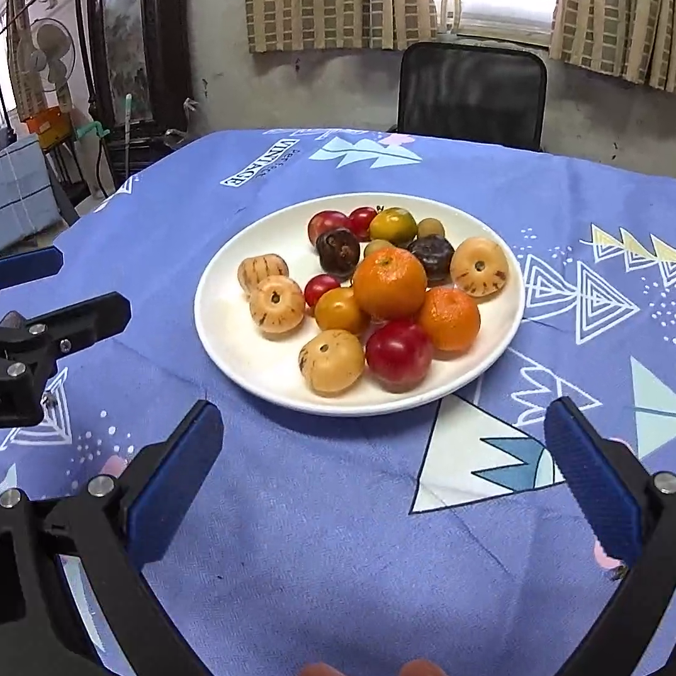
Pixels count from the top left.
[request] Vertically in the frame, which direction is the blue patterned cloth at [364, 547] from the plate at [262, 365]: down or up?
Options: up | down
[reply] down
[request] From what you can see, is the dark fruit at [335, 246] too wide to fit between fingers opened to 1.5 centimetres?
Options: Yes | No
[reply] Yes
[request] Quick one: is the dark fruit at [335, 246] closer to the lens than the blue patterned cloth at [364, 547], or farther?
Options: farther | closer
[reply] farther
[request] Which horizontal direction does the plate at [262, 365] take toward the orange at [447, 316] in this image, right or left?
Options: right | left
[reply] right
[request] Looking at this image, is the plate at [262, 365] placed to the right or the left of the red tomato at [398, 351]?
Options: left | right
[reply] left
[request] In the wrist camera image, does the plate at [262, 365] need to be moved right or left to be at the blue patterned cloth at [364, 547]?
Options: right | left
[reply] right
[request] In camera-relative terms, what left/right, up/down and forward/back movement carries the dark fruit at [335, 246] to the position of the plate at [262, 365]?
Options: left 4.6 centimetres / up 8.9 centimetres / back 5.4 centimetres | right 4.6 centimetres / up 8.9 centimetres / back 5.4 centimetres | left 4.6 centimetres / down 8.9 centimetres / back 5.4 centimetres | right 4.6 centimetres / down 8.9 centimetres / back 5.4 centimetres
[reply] left 4.6 centimetres / down 8.9 centimetres / back 5.4 centimetres
